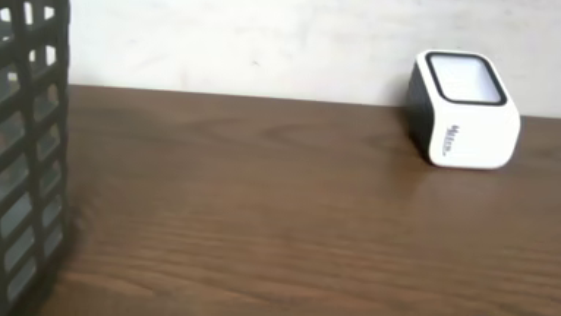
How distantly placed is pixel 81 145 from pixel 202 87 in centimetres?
19.1

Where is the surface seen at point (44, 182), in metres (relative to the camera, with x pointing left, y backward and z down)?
(0.128, -0.245, 0.013)

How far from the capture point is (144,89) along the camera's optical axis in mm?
603

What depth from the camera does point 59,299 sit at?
0.982 feet

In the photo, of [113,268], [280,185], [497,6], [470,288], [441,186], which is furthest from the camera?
[497,6]

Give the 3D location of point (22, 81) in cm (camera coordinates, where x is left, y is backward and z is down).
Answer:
(11.5, -20.2, -3.5)

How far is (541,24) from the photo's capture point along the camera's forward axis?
0.601m

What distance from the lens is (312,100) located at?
2.066ft

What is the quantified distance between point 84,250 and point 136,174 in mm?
110

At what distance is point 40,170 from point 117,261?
122 millimetres

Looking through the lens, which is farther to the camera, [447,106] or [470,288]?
[447,106]

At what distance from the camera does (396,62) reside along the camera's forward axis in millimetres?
611

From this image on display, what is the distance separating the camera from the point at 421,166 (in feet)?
1.677

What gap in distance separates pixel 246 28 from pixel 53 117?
373 millimetres

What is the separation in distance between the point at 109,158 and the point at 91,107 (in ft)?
0.402

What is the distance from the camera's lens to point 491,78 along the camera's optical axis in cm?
53.2

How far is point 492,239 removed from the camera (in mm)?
418

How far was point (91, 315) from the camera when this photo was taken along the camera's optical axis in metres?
0.292

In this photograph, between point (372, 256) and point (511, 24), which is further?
point (511, 24)

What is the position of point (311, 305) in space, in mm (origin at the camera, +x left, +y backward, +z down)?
(-20, -326, 101)

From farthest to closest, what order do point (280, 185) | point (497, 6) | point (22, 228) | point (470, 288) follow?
point (497, 6)
point (280, 185)
point (470, 288)
point (22, 228)

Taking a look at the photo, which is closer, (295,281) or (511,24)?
(295,281)

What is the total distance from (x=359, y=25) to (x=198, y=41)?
0.194 m
